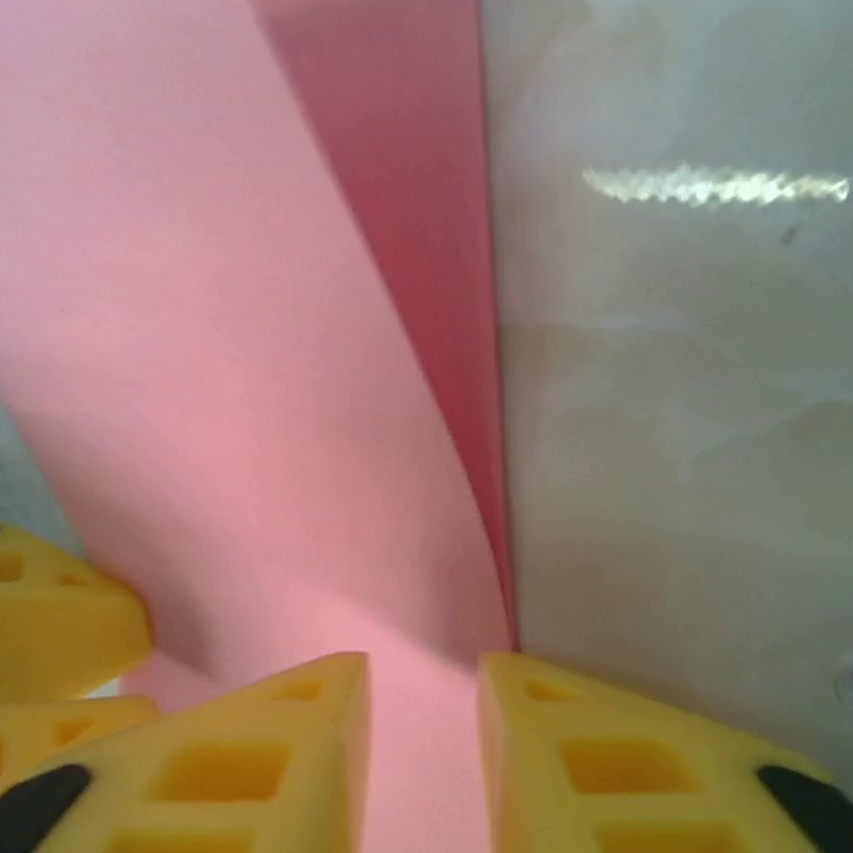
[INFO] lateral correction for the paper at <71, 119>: left
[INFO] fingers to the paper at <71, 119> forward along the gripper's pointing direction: 0.053 m
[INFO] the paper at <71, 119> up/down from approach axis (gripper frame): 0.062 m up
